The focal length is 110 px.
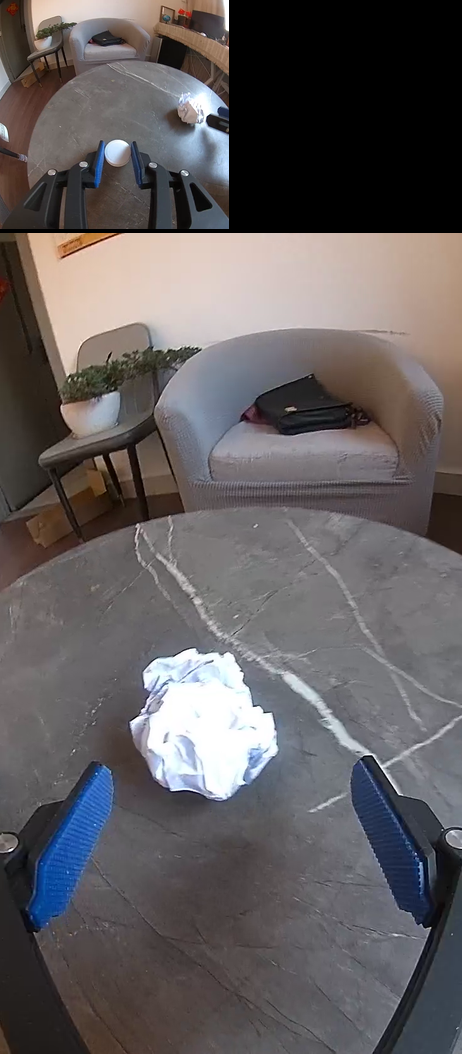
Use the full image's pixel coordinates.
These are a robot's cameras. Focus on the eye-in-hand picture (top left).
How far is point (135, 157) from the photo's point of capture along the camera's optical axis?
0.289 ft

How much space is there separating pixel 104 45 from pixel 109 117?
3.289 ft

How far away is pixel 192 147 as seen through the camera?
0.419 feet

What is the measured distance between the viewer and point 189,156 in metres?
0.12

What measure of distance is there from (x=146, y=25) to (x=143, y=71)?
4.736 feet

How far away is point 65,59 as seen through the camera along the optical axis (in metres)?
1.25

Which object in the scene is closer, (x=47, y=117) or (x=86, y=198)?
(x=86, y=198)

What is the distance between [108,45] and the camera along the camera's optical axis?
91.0 cm

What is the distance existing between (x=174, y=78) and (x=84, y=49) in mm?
848

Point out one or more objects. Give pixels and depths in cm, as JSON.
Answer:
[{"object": "round grey marble table", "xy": [101, 109], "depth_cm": 17.2}, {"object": "white paper cupcake liner", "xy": [117, 152], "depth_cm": 11.4}]

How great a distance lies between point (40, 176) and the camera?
98 millimetres

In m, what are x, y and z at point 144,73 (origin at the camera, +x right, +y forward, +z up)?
(0.077, 0.253, 0.106)

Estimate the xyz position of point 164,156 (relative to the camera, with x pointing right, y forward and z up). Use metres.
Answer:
(0.065, 0.122, -0.055)

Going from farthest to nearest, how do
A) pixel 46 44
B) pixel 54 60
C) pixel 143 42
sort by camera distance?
pixel 54 60 → pixel 46 44 → pixel 143 42

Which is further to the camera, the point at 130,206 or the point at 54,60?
the point at 54,60

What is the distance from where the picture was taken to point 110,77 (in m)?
0.23

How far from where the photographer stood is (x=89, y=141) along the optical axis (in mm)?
137

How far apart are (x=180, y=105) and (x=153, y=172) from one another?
12.8 centimetres
